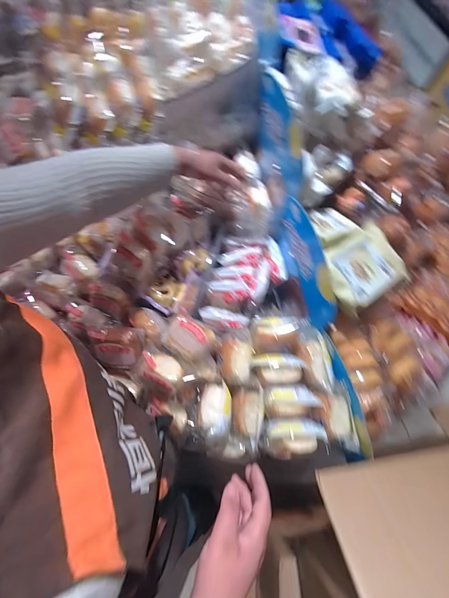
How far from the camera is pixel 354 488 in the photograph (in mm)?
414

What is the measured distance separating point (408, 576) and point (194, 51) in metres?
0.95

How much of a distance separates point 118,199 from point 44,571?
438 millimetres

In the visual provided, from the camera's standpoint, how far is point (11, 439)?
0.675 ft

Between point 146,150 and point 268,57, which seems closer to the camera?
point 146,150

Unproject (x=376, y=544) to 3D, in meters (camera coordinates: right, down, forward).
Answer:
(0.199, 0.320, 0.364)

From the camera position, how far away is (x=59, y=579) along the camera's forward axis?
0.18m

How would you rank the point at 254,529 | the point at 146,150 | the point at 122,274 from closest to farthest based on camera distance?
the point at 254,529
the point at 146,150
the point at 122,274

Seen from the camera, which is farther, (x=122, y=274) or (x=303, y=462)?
(x=303, y=462)

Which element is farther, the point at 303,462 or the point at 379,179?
the point at 303,462

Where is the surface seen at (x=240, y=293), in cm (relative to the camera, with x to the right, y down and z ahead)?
(3.8, -1.3, 64.5)

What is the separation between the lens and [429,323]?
0.70 meters

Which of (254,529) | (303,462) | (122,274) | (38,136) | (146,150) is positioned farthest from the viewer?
(303,462)

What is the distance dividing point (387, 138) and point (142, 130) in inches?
22.22

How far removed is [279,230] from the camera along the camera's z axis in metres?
0.68

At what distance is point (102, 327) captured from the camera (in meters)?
0.56

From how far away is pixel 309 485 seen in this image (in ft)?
4.02

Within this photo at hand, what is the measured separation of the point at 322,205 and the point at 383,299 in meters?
0.27

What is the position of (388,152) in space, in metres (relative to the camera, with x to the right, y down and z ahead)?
(0.345, -0.309, 0.589)

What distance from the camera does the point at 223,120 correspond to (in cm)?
66.3

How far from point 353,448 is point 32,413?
499mm

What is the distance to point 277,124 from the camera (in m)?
0.59

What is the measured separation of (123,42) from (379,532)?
110.5 centimetres
